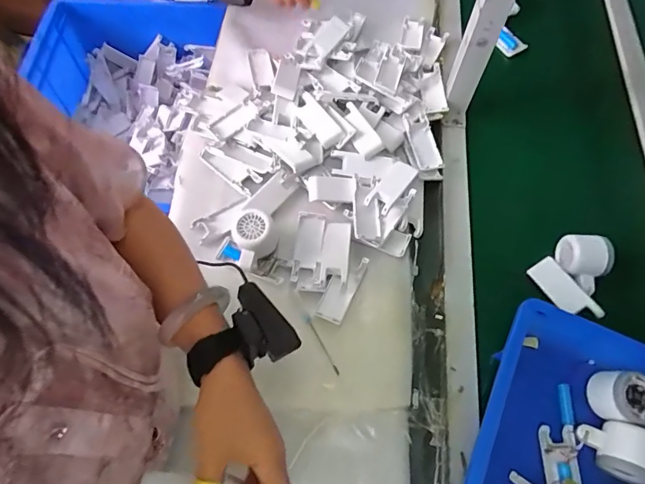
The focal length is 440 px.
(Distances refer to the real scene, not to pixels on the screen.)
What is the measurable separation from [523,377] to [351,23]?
0.656 metres

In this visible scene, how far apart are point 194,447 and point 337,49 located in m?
0.647

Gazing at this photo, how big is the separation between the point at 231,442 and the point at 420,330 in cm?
31.2

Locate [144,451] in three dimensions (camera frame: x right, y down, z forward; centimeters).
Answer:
(-13.7, 16.1, 34.1)

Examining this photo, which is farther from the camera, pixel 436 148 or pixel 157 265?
pixel 436 148

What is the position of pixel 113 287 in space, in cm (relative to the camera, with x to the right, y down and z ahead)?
(-14.8, 3.2, 31.4)

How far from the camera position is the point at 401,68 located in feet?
2.441

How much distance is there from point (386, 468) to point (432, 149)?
1.511 ft

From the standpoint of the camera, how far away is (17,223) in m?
0.255

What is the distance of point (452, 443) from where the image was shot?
1.772 ft

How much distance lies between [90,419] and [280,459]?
5.75 inches

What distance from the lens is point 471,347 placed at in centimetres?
58.6

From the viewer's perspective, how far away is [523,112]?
0.746m

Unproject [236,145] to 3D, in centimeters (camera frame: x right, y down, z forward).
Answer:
(-13.6, -15.3, 70.1)

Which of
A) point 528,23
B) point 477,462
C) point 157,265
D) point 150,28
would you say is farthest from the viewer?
point 150,28

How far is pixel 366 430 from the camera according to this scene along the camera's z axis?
1.752ft

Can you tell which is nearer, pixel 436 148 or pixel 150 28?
pixel 436 148

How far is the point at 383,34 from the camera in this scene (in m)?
0.926

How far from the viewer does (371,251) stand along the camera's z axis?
0.634 meters

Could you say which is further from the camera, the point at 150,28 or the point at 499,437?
the point at 150,28

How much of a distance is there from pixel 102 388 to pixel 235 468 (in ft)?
0.408

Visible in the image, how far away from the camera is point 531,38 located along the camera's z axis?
2.689 ft

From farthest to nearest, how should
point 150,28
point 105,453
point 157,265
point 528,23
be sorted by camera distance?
1. point 150,28
2. point 528,23
3. point 157,265
4. point 105,453
